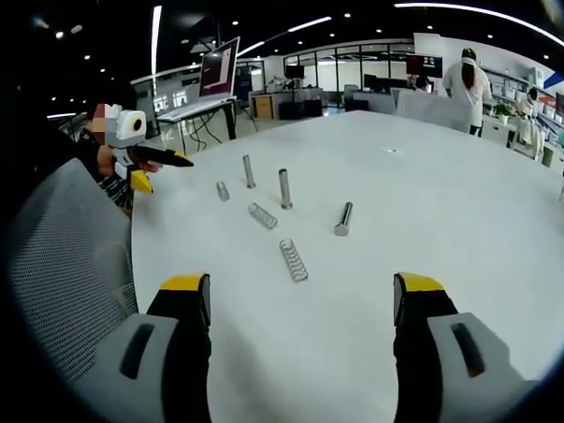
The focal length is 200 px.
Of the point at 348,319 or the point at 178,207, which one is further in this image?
the point at 178,207

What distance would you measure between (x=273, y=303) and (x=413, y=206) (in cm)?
25.7

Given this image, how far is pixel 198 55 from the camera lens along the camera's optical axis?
409.1cm

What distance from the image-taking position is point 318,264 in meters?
0.206

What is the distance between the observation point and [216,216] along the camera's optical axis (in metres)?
0.308

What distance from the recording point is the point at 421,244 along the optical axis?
7.85 inches

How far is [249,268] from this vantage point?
212 mm

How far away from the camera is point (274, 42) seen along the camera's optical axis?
4.302 m

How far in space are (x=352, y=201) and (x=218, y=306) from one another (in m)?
0.243

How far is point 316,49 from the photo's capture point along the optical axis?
14.153 ft

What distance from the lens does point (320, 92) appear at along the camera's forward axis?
419.9cm

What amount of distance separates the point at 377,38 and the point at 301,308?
582.2cm

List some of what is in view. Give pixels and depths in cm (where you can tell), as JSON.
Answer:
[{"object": "mesh chair", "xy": [66, 263]}, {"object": "monitor", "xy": [218, 73], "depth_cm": 65.0}, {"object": "white coat", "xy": [468, 80]}]

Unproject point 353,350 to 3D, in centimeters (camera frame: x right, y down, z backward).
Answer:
(5.3, 11.0, -12.0)

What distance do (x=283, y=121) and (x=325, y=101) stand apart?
4.566 ft

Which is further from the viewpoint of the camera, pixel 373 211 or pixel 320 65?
pixel 320 65

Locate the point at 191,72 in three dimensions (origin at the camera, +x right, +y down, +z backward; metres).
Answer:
(-2.774, -4.018, -4.355)

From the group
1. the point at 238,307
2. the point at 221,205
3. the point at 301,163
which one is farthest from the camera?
the point at 301,163
